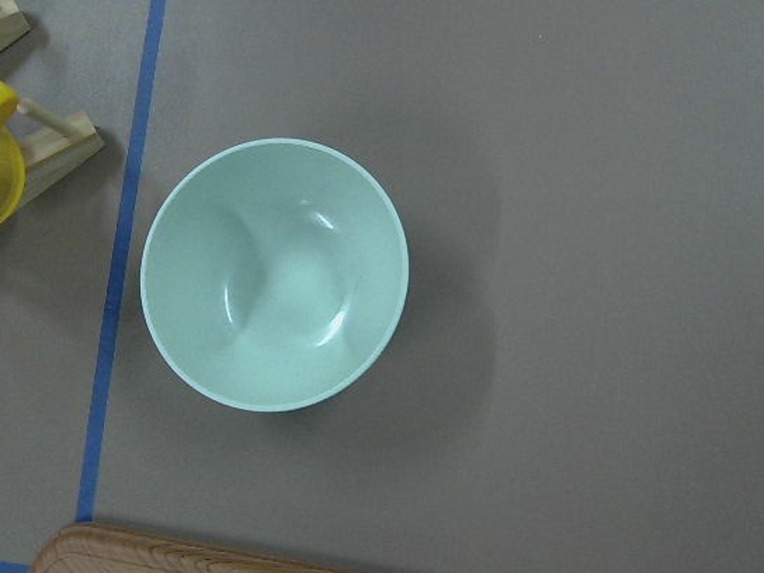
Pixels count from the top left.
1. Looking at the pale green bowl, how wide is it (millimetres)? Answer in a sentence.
The breadth of the pale green bowl is about 134mm.
